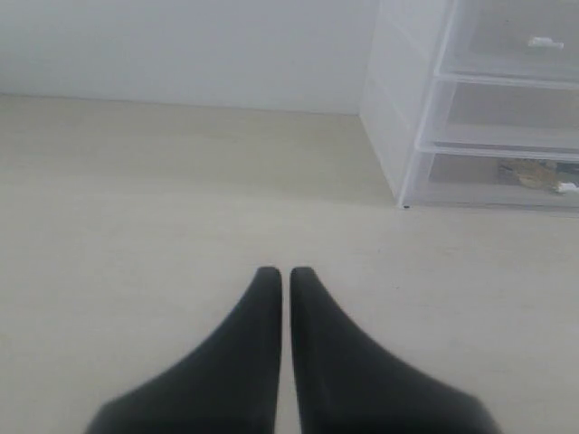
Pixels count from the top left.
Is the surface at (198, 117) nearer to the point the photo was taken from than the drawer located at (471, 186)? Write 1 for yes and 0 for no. 0
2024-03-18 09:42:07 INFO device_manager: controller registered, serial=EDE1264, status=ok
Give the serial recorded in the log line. The serial is EDE1264.
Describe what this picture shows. Two dark gripper fingers point out over a bare, pale beige surface, with a pale wall behind and a translucent white drawer unit at the upper right.
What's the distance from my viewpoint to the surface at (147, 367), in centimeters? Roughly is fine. 30
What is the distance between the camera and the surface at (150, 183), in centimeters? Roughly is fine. 49
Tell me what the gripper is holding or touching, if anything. The gripper isn't visibly holding or touching anything.
